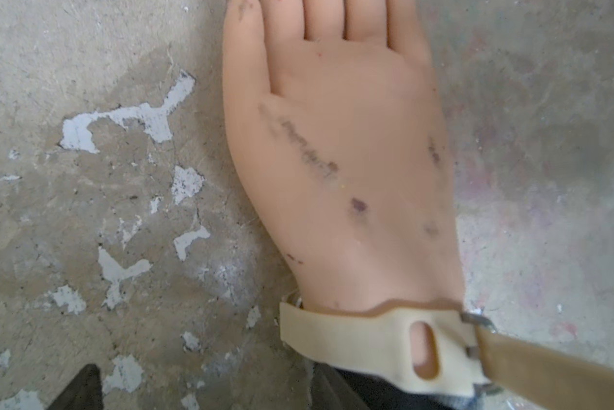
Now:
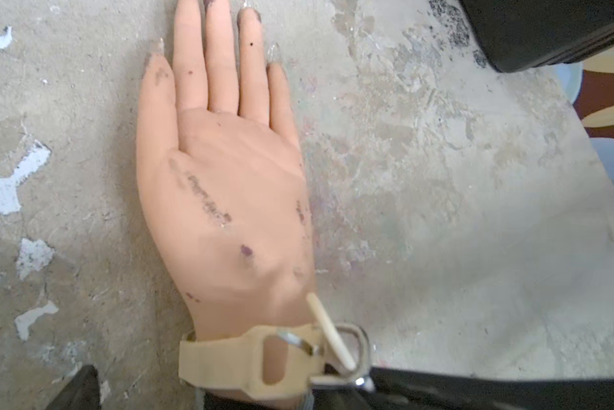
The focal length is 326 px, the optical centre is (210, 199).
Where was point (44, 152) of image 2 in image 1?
[189, 81]
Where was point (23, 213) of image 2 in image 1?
[174, 142]
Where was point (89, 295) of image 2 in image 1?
[238, 223]
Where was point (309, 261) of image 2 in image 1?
moved
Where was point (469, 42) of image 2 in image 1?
out of view
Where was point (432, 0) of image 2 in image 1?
out of view
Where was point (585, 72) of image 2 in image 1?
out of view
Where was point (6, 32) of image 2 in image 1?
out of view
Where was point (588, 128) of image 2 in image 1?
out of view
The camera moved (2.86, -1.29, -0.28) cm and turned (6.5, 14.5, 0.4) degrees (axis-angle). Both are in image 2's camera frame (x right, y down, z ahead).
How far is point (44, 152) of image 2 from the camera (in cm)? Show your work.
In image 1: (189, 81)
Lens distortion: small, but non-square pixels can throw off triangulation
Estimated depth ≈ 14.8 cm
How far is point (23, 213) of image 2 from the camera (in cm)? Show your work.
In image 1: (174, 142)
Lens distortion: small
Corrected for the turn = (174, 142) rotated by (-6.5, -14.5, -0.4) degrees = (87, 178)
Shift in x = 87 - 23 = 64 px
Pixels from centre = 87 - 210 = -123 px
Depth = (focal length · move right - pixels from centre · move ahead) / shift = (326 · 2.86 - (-123) · (-0.28)) / 64 = (932.36 - 34.44) / 64 = 897.92 / 64 = 14.0 cm
